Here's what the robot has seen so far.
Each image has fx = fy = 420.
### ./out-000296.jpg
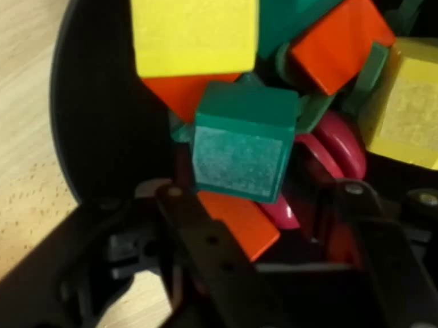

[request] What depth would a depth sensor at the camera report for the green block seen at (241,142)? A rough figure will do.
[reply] From the look of it, the green block seen at (241,142) is 141 mm from the camera.
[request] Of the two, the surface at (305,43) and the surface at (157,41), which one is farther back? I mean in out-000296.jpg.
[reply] In terms of distance to the camera, between the surface at (305,43) and the surface at (157,41) the larger belongs to the surface at (305,43).
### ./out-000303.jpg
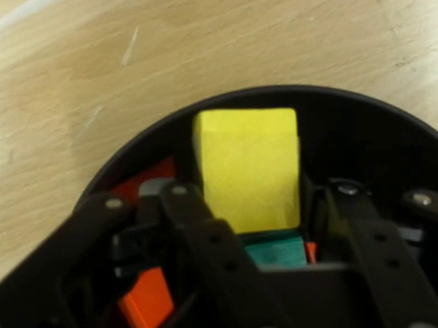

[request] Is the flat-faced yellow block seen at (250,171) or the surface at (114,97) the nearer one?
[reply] Of the two, the flat-faced yellow block seen at (250,171) and the surface at (114,97), the one nearest the camera is the flat-faced yellow block seen at (250,171).
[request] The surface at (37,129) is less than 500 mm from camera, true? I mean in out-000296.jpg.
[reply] Yes.
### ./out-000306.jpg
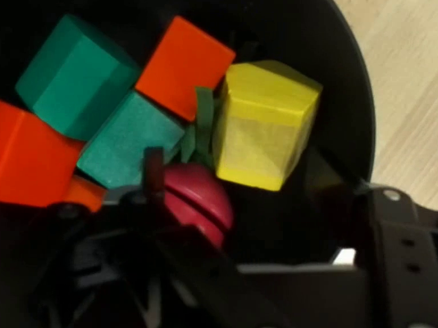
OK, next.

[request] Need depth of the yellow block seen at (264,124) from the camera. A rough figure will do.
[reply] Along the camera's viewing axis, the yellow block seen at (264,124) is 153 mm out.
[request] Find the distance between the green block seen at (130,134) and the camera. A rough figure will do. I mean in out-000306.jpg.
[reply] The green block seen at (130,134) sits 161 mm from the camera.
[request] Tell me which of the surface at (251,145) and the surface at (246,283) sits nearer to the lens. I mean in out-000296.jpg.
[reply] Of the two, the surface at (251,145) and the surface at (246,283), the one nearest the camera is the surface at (246,283).
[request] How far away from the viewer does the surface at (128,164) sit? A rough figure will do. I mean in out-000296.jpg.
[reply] Looking through the camera, the surface at (128,164) is about 169 mm away.
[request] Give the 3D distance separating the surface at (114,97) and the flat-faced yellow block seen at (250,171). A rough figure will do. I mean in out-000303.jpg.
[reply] The surface at (114,97) and the flat-faced yellow block seen at (250,171) sit about 90 mm from each other.
